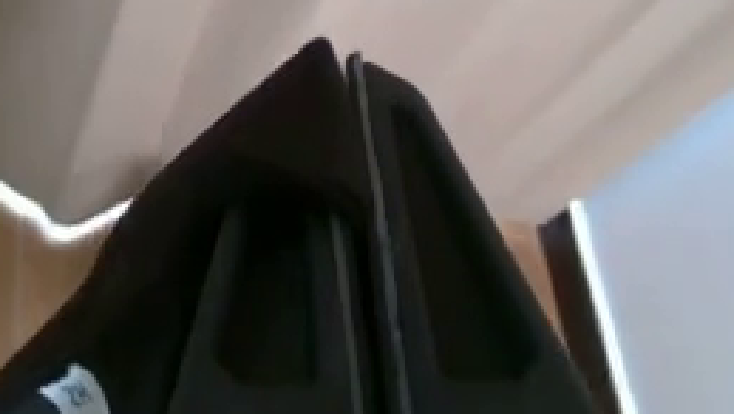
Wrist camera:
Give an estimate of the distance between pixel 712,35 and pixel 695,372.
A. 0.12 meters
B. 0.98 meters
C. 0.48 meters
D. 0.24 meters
C
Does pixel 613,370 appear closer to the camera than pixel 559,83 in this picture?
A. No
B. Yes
A
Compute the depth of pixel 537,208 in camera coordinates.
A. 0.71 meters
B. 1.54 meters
B
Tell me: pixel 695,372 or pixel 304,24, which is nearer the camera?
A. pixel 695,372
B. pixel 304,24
B
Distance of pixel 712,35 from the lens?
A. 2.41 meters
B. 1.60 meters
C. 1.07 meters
C
